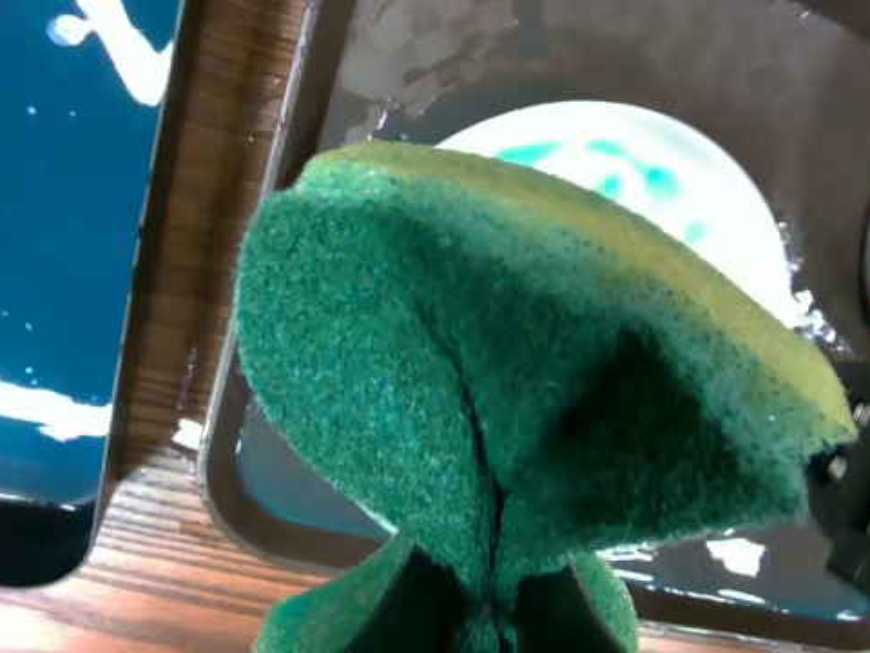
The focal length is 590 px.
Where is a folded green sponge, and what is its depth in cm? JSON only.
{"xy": [508, 363], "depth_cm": 6.8}
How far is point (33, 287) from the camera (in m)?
0.215
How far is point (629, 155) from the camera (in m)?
0.234
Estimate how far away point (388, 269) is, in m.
0.069
